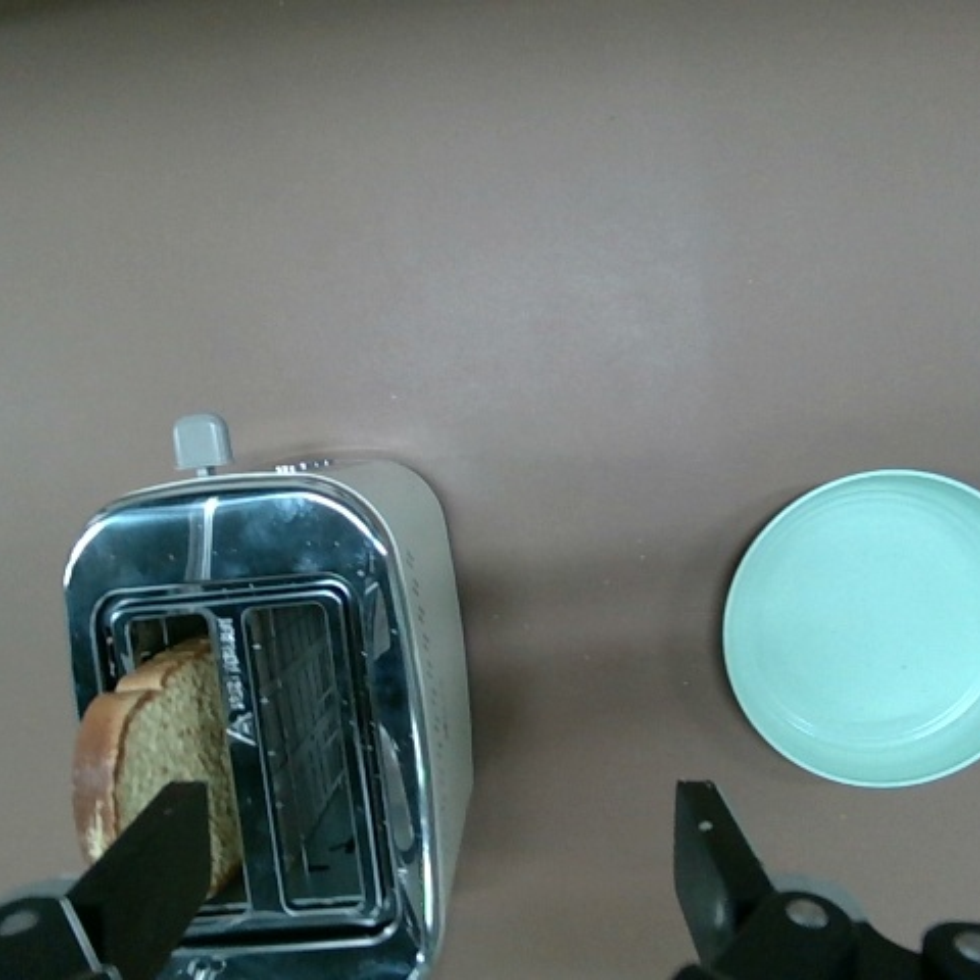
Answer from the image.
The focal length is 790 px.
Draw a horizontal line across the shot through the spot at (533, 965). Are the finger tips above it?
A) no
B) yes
B
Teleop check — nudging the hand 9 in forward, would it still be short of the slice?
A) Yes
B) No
B
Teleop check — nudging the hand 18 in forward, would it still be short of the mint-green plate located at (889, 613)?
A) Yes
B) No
B
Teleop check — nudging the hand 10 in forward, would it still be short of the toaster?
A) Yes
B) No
B
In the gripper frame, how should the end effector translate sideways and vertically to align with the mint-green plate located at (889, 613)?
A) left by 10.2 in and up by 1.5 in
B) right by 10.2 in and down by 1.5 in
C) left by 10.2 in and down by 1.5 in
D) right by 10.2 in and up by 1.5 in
B
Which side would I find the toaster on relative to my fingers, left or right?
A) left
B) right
A
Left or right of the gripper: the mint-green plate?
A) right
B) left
A
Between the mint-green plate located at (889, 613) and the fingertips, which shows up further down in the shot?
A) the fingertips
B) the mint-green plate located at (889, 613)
A
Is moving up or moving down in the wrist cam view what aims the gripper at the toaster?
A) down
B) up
B
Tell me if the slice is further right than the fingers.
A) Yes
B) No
B
